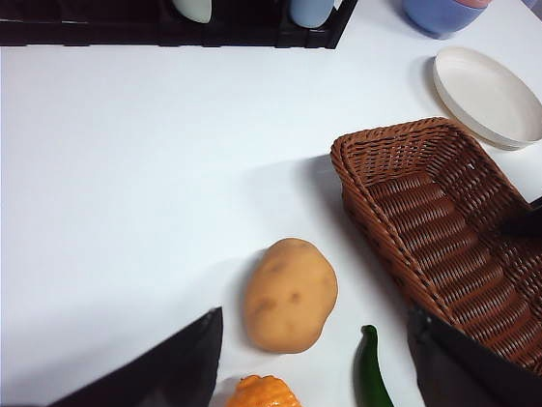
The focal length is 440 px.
the basket at pixel (428, 197) side relative to gripper (left/right) = right
the basket at pixel (428, 197) along-axis distance ahead of gripper = 35.3 centimeters
